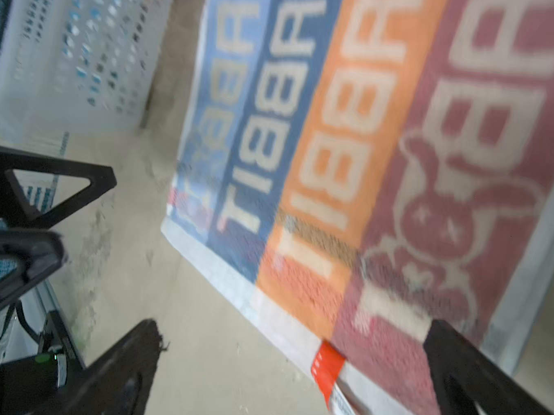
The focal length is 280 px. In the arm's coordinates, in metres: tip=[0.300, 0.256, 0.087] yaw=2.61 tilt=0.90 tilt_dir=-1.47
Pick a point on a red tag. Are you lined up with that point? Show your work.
Red tag: at (327, 360)
Where the gripper would land, going straight down: (366, 305)
Gap right in the picture: about -0.026 m
Gap up in the picture: about -0.031 m
Picture right, in the arm's axes = (cos(yaw), sin(yaw)) = (cos(2.61), sin(2.61)) = (-0.862, 0.507)
Picture up, in the arm's axes = (-sin(yaw), cos(yaw)) = (-0.507, -0.862)
Move = gap right * picture right + gap up * picture up = -0.026 * (-0.862, 0.507) + (-0.031) * (-0.507, -0.862) = (0.038, 0.014) m
Target = tip + move = (0.300, 0.256) + (0.038, 0.014) = (0.338, 0.270) m
Distance to move = sqrt(0.038^2 + 0.014^2) = 0.040 m
Lined up (within 0.02 m)? 0.040 >= 0.02, so no
